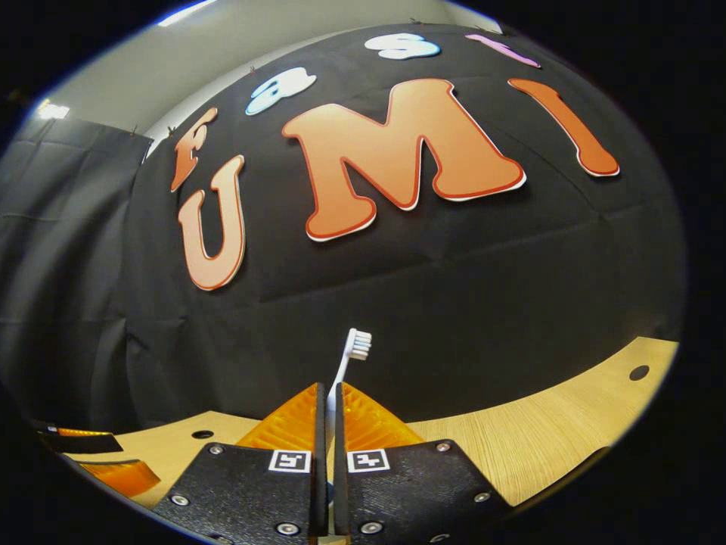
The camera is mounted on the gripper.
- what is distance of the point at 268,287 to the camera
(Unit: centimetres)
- About 42.3 centimetres.
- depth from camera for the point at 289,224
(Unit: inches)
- I'd estimate 15.9 inches.
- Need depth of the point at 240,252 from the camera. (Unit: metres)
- It's about 0.442 metres away.
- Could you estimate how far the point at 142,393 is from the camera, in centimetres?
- It's about 39.1 centimetres away.
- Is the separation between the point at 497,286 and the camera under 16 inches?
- yes
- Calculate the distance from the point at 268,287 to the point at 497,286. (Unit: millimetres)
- Somewhere around 387 millimetres.
